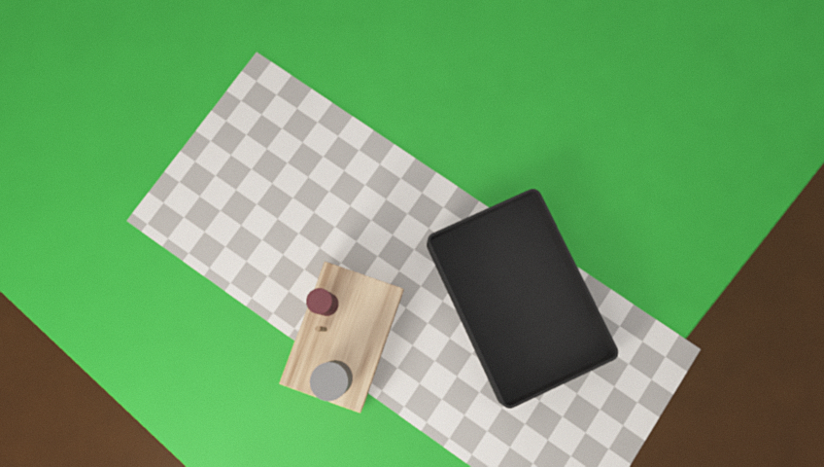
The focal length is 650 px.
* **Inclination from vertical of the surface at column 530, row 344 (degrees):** 90°
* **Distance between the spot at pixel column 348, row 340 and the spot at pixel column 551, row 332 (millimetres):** 190 millimeters
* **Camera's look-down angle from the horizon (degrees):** 81°
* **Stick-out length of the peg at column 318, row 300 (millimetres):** 54 millimeters
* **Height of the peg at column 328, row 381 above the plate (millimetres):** 46 millimeters
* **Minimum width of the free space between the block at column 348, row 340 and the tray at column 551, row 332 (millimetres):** 37 millimeters
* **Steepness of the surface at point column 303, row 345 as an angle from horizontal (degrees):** 0°
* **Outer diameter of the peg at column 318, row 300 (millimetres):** 21 millimeters
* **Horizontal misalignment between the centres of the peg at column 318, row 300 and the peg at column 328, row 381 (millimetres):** 66 millimeters
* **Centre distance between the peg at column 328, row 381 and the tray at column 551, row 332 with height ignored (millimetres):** 184 millimeters
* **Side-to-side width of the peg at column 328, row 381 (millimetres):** 31 millimeters
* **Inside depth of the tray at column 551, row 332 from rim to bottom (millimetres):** 25 millimeters
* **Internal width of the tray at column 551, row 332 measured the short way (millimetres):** 111 millimeters
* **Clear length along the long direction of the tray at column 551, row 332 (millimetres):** 167 millimeters
